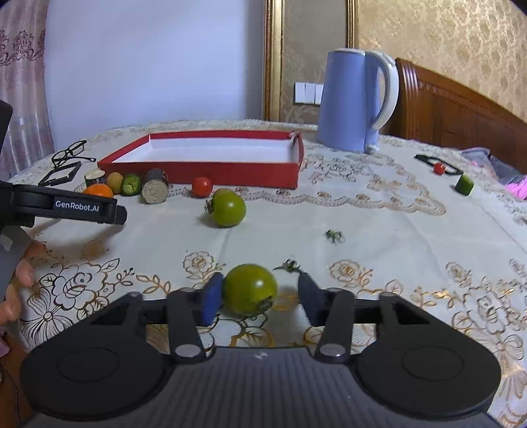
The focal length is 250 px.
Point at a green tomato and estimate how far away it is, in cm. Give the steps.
Pixel: (227, 209)
Edges: (210, 209), (246, 209)
Apparent size = 246 - 210 = 36 px
Real size: about 3.4 cm
Depth = focal length * real size / apparent size = 250 * 3.4 / 36 = 23.6 cm
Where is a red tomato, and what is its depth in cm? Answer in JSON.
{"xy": [439, 168], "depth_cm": 40.4}
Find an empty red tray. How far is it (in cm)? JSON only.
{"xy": [230, 174], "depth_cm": 30.9}
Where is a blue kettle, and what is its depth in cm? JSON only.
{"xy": [356, 102], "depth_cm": 44.3}
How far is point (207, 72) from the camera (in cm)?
94.3
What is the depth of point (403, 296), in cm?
15.9
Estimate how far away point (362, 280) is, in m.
0.175
